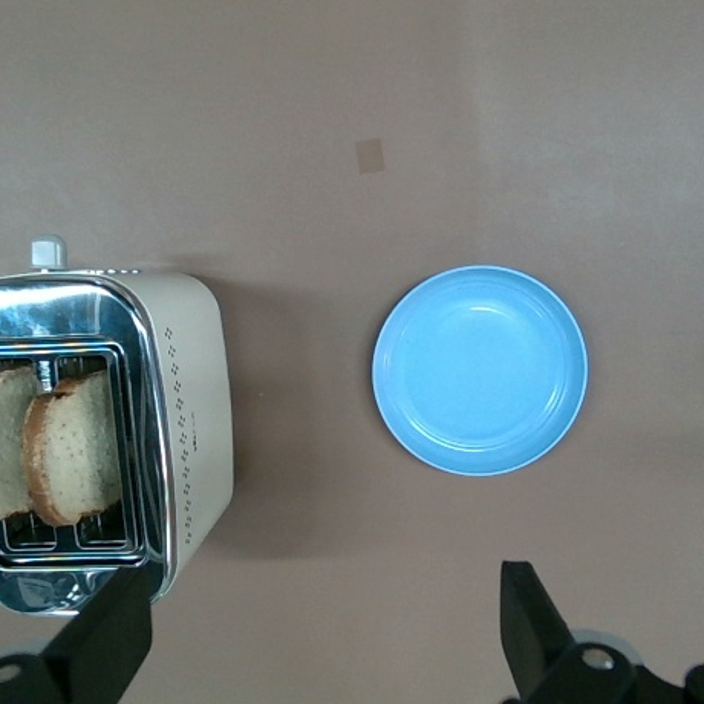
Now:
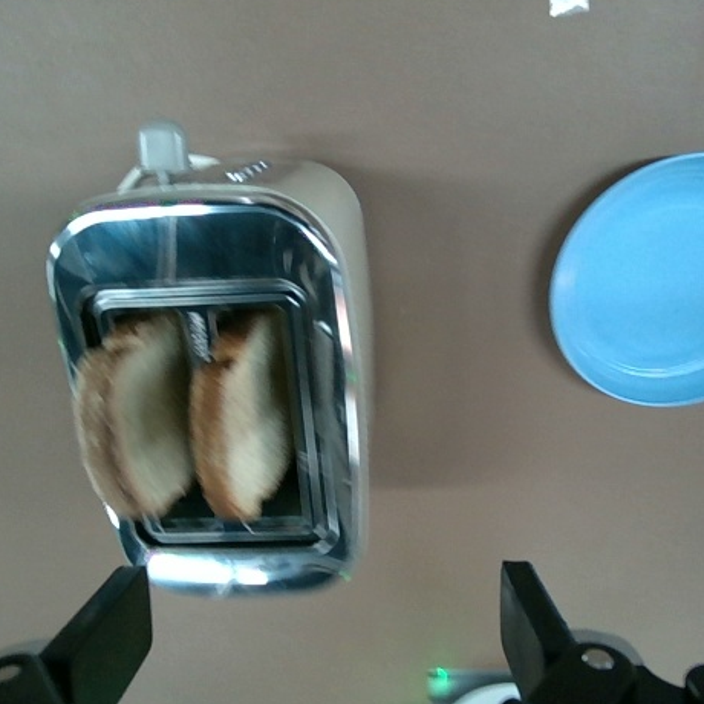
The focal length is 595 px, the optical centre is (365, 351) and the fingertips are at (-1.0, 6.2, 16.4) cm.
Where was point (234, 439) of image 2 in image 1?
[57, 452]
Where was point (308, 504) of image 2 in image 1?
[128, 525]
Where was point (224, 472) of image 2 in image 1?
[43, 475]
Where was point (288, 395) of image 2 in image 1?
[113, 430]
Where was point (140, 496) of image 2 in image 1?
out of view
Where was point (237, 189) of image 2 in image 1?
[80, 273]
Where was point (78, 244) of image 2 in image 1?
out of view
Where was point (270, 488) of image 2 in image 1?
[95, 507]
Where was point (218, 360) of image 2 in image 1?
[54, 393]
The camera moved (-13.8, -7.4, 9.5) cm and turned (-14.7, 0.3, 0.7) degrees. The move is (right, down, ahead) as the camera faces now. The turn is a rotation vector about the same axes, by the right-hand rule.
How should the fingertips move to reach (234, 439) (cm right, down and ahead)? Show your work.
In image 1: (57, 452)
Lens distortion: small
Corrected for the turn = (57, 452) rotated by (14.7, -0.3, -0.7) degrees = (57, 302)
Disparity in x = 57 - 234 = -177 px
Pixels from centre = 57 - 365 = -308 px
Depth = (focal length * move right - pixels from centre * move ahead) / disparity = (595 * (-13.8) - (-308) * 9.5) / (-177) = (-8211 - (-2926)) / (-177) = -5285 / (-177) = 29.9 cm
Right of the camera = (x - centre x) * depth / focal length = (234 - 365) * 29.9 / 595 = -6.6 cm
Down from the camera = (y - centre y) * depth / focal length = (439 - 351) * 29.9 / 595 = 4.4 cm
From the fingertips = (right, down, depth) - fingertips = (-6.6, 4.4, 29.9) - (-1.0, 6.2, 16.4) = (-5.6, -1.8, 13.5) cm
Between the fingers? no
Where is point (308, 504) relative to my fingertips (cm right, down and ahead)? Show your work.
In image 1: (128, 525)
Lens distortion: small
Corrected for the turn = (128, 525) rotated by (14.7, -0.3, -0.7) degrees = (135, 371)
Disparity in x = 135 - 308 = -173 px
Pixels from centre = 135 - 365 = -230 px
Depth = (focal length * move right - pixels from centre * move ahead) / disparity = (595 * (-13.8) - (-230) * 9.5) / (-173) = (-8211 - (-2185)) / (-173) = -6026 / (-173) = 34.8 cm
Right of the camera = (x - centre x) * depth / focal length = (308 - 365) * 34.8 / 595 = -3.3 cm
Down from the camera = (y - centre y) * depth / focal length = (504 - 351) * 34.8 / 595 = 8.9 cm
From the fingertips = (right, down, depth) - fingertips = (-3.3, 8.9, 34.8) - (-1.0, 6.2, 16.4) = (-2.3, 2.7, 18.4) cm
Between the fingers? no
